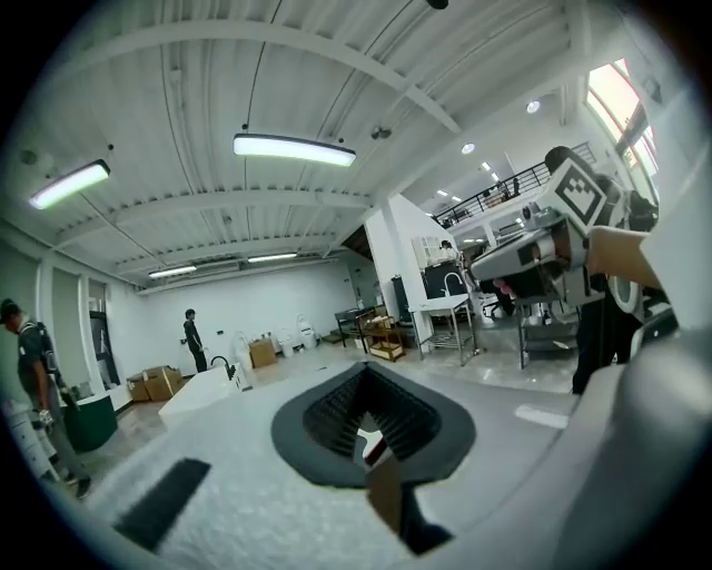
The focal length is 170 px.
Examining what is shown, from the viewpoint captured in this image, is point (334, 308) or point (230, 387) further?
point (334, 308)

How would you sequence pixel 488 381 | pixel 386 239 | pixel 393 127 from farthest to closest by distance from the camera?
1. pixel 386 239
2. pixel 393 127
3. pixel 488 381

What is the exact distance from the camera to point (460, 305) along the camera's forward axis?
1.95 m

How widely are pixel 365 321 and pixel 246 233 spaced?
3.08m

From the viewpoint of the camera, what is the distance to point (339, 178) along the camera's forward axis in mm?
2382

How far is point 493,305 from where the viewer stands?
2416mm

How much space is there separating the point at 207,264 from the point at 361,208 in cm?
400.1

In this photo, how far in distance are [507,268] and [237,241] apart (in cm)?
437.2

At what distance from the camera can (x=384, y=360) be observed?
2.80 meters

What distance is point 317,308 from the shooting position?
5590mm

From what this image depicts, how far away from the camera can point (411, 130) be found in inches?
65.05

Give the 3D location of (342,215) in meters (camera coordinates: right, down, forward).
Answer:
(-0.414, -1.516, 3.625)

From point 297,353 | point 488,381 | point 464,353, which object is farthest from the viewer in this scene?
point 297,353

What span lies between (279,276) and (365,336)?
347.6cm

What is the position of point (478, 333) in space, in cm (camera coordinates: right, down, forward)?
(163.6, 70.3, 199.8)

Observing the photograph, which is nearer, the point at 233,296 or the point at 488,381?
the point at 488,381

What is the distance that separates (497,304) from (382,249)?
8.215ft

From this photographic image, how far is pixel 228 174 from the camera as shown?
1566mm

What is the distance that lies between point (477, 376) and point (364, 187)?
3.27 m

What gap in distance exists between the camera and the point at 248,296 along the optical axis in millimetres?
4486

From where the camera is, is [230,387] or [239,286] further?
[239,286]

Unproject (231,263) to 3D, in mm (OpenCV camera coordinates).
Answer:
(-3601, -544, 4036)

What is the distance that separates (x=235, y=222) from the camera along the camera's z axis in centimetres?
258.7
